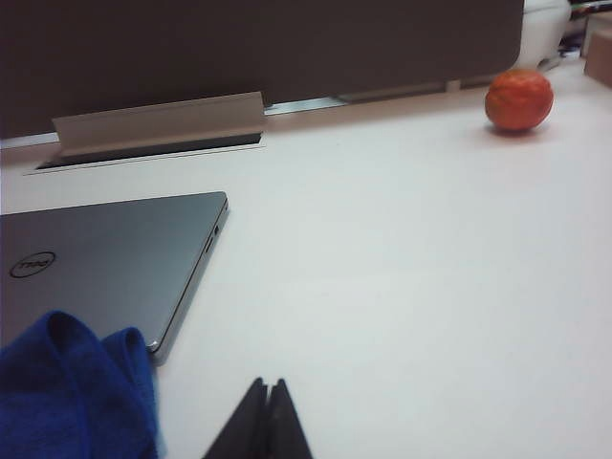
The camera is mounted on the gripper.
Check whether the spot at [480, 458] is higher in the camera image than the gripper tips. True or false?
False.
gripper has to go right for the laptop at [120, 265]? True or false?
false
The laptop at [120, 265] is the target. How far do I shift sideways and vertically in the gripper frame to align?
To line the gripper up with the laptop at [120, 265] in its own frame, it should move 16.4 centimeters to the left and 14.6 centimeters down.
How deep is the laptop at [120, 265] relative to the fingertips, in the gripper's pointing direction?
The forward distance from the fingertips along the tool axis to the laptop at [120, 265] is 24.3 centimeters.
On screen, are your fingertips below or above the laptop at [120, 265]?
The fingertips appear below the laptop at [120, 265] in the image.
